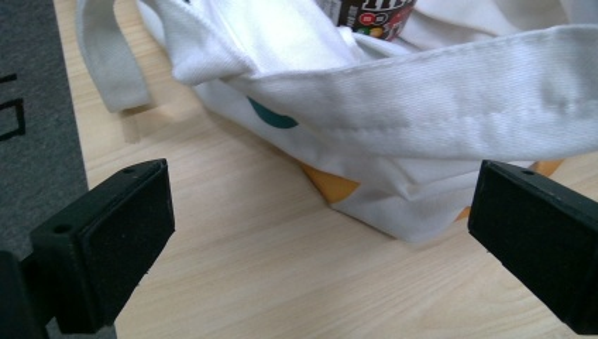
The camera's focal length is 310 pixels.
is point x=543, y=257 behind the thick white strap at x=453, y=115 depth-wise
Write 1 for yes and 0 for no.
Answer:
0
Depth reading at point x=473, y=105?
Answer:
approximately 100 mm
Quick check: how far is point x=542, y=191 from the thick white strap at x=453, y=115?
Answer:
approximately 39 mm
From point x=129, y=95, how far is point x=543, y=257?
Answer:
approximately 193 mm
